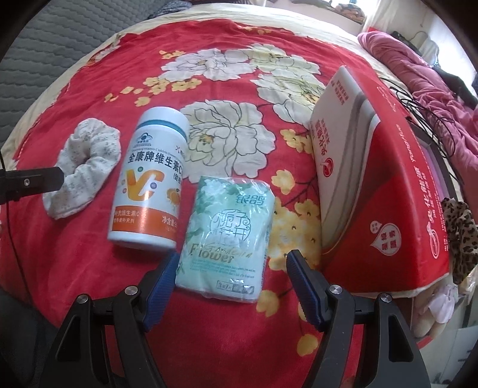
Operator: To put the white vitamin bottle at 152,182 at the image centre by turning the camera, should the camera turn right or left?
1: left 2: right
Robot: 1: left
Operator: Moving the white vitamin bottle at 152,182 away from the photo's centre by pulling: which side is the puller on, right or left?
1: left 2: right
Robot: 1: left
